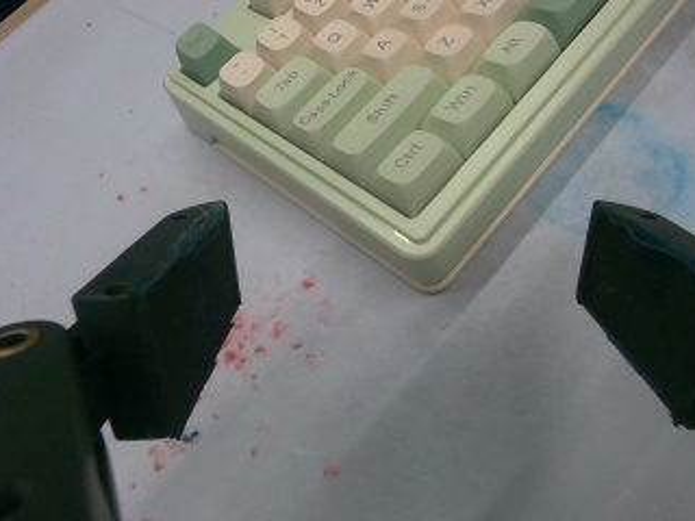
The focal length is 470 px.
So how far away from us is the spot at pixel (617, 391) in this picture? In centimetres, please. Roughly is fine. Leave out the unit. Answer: 11
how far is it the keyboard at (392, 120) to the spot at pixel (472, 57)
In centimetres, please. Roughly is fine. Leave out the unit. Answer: 3
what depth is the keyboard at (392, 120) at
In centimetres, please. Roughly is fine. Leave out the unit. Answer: 13
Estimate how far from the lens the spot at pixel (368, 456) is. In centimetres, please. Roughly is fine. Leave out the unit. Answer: 12
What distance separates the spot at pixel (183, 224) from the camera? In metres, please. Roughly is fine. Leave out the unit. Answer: 0.09
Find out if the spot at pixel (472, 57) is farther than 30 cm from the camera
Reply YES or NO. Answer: NO
